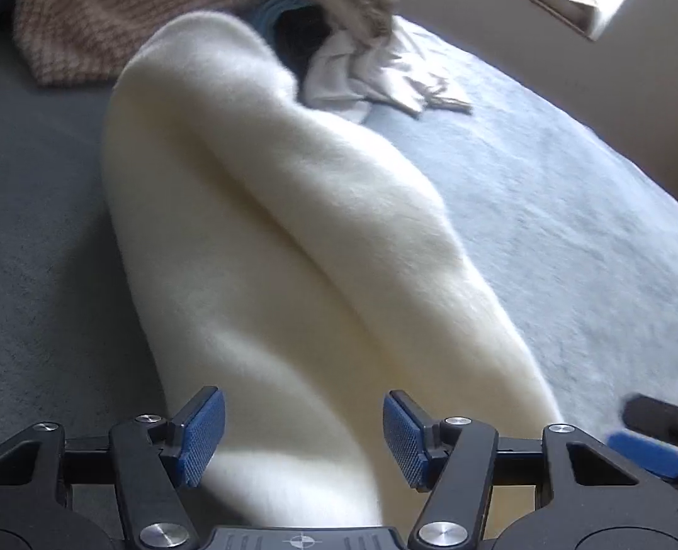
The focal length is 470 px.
- further back: the spot at pixel (454, 183) or the spot at pixel (488, 153): The spot at pixel (488, 153)
- further back: the spot at pixel (463, 195) or the spot at pixel (183, 191): The spot at pixel (463, 195)
- further back: the spot at pixel (140, 96) or the spot at pixel (365, 93): The spot at pixel (365, 93)
